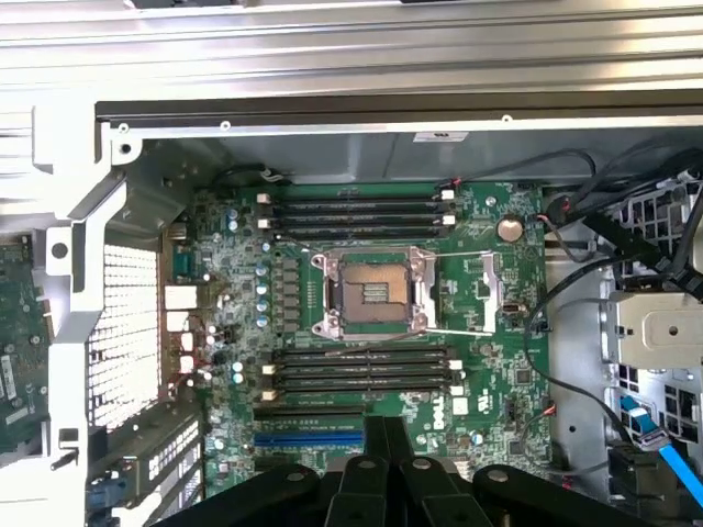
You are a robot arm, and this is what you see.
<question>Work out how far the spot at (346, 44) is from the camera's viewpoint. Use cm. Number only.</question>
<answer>38.5</answer>
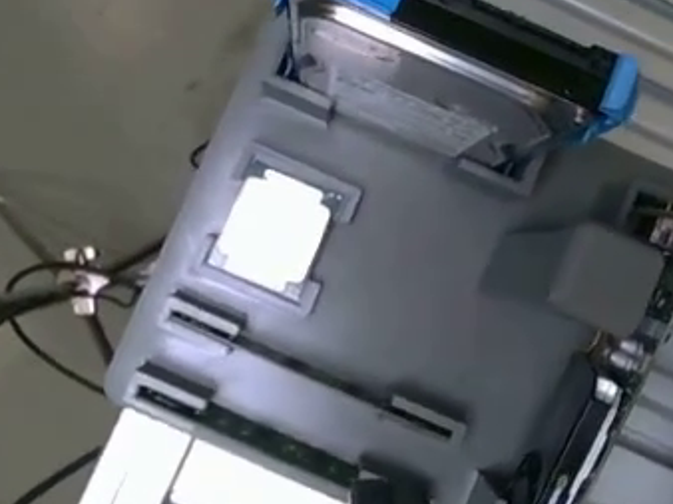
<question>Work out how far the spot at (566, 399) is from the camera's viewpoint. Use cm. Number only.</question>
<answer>32.5</answer>
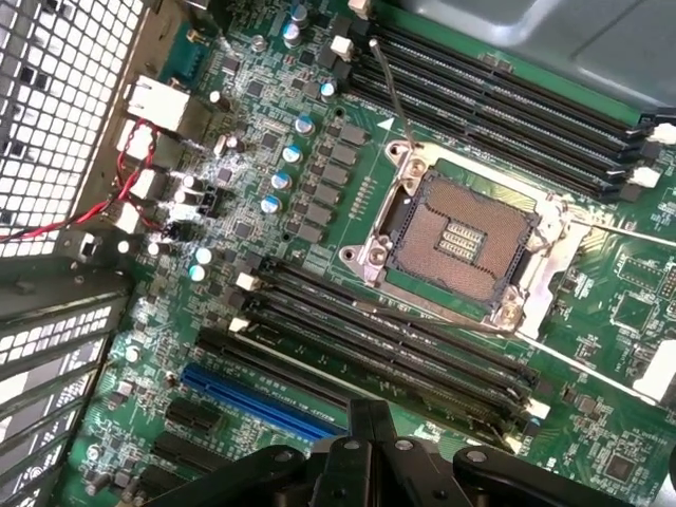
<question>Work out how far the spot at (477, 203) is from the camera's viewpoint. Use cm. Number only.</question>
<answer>20.1</answer>
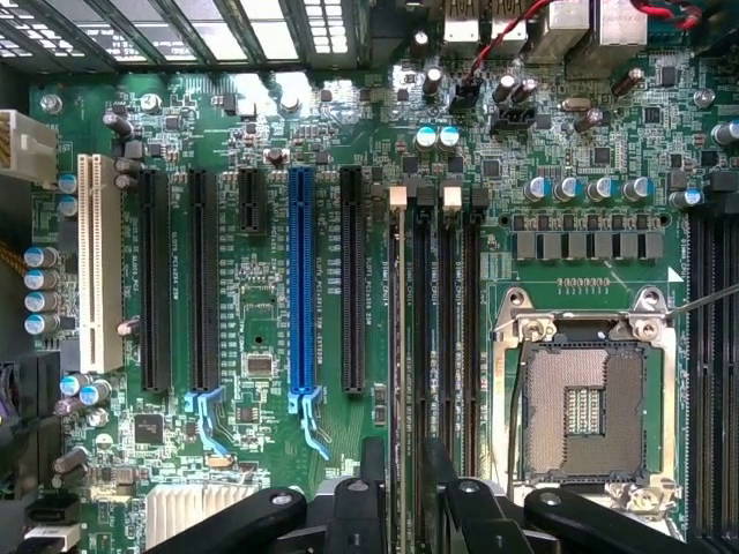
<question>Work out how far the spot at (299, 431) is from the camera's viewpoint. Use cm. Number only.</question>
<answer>19.0</answer>
